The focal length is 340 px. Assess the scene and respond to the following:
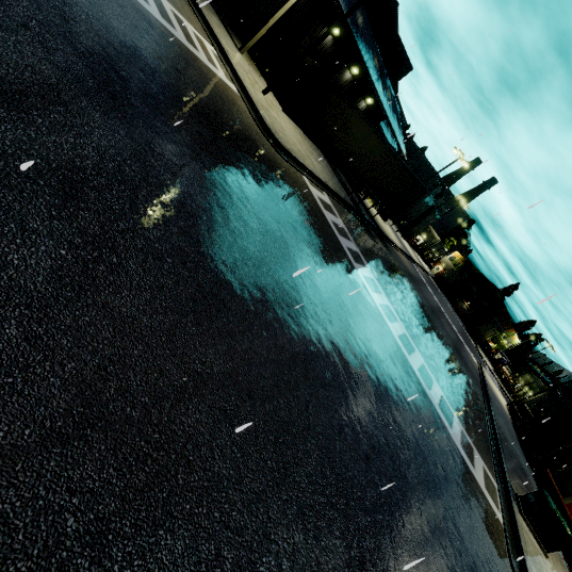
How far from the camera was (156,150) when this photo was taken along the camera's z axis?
5656 millimetres

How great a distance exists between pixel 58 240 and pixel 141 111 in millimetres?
3801

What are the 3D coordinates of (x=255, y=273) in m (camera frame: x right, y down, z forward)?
(-0.56, -0.25, 6.23)

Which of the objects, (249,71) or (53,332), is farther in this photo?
(249,71)

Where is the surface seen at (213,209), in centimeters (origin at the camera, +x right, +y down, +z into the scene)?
(-133, -142, 623)

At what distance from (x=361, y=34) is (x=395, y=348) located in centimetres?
2138

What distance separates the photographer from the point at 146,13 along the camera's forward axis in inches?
361

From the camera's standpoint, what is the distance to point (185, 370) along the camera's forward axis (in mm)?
3717

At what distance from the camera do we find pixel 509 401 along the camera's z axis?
5499 cm

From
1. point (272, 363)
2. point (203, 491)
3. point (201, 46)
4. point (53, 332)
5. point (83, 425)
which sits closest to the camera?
point (83, 425)

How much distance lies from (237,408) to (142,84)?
634 centimetres

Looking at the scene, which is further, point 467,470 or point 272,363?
point 467,470

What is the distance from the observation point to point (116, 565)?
2362 mm

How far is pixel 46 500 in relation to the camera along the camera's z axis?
224cm

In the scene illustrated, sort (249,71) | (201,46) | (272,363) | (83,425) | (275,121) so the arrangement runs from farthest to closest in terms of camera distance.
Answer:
(249,71), (275,121), (201,46), (272,363), (83,425)

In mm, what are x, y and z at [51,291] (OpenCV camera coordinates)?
(-2008, 38, 2964)

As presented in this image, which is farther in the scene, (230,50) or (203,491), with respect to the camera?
(230,50)

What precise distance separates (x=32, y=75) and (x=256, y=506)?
222 inches

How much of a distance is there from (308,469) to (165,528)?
7.31ft

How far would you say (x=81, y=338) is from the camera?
2.96 m

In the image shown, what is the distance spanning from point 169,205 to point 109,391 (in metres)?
3.07

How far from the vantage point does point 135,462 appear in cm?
280

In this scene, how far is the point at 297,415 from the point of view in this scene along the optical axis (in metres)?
4.96
